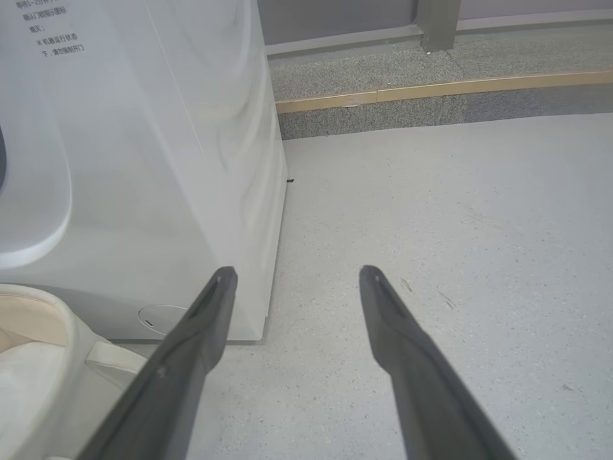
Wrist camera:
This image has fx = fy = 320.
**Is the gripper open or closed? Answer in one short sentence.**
The gripper is open.

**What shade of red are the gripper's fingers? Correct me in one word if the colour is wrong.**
Grey

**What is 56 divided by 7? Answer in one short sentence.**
56 divided by 7 is 8.

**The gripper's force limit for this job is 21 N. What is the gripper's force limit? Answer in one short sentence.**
The gripper's force limit is 21 N.

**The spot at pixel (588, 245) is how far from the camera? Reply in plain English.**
57.3 cm from the camera.

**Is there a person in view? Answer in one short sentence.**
No, there is no person in view.

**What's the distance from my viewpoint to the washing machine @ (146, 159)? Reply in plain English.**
About 24.2 cm.

